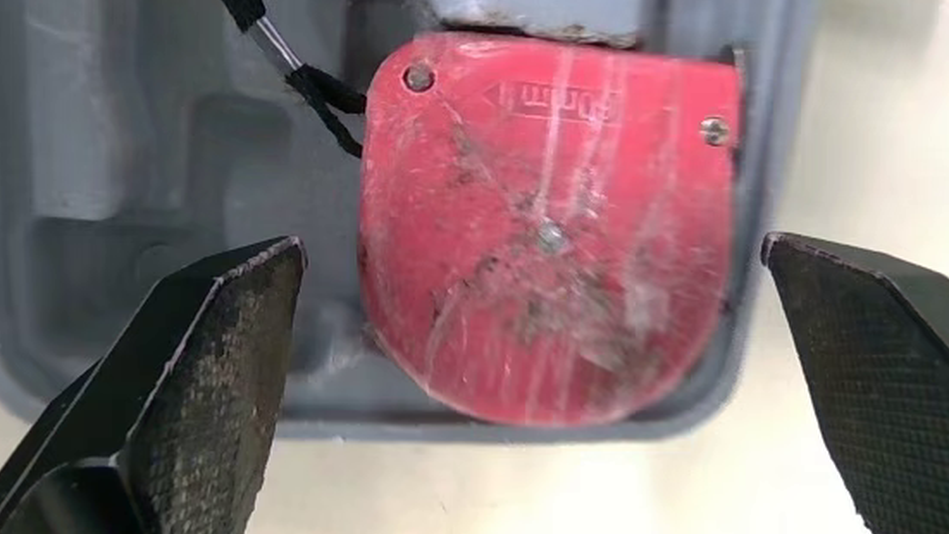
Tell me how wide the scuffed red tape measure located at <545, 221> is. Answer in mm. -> 52 millimetres
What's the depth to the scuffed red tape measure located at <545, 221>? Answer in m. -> 0.093 metres
